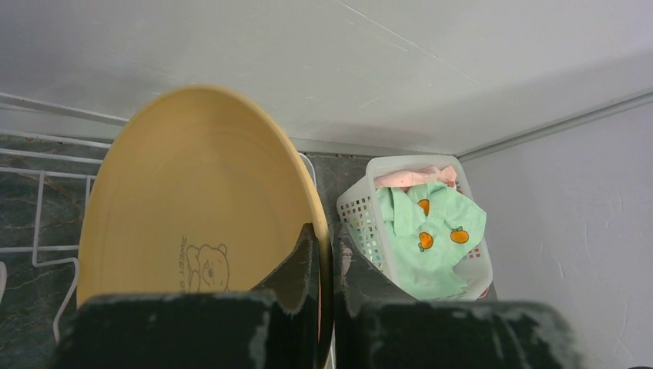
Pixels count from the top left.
distance camera to the spot at x=462, y=291: 59 cm
the spot at x=612, y=138 distance from viewpoint: 79 cm
est. distance the spot at x=593, y=58 to the spot at x=140, y=254: 61 cm
the spot at x=54, y=137–the spot at x=612, y=138 distance: 104 cm
less depth (the spot at x=140, y=254 vs the spot at x=567, y=241): the spot at x=140, y=254
the spot at x=54, y=137 z distance from camera: 30 cm
lens-to-spot at x=185, y=244 distance: 20 cm
viewer distance to the spot at x=593, y=58: 48 cm
